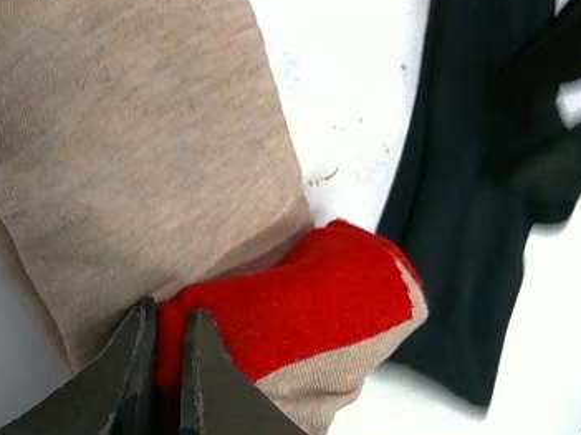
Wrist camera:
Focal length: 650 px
[INFO] nearer the camera, the spot at [510, 229] or the folded beige knit sock seen at [96, 91]: the folded beige knit sock seen at [96, 91]
[INFO] nearer the camera, the spot at [194, 204] or the spot at [484, 419]: the spot at [194, 204]
[INFO] nearer the camera, the spot at [570, 432] or the spot at [321, 199]: the spot at [321, 199]
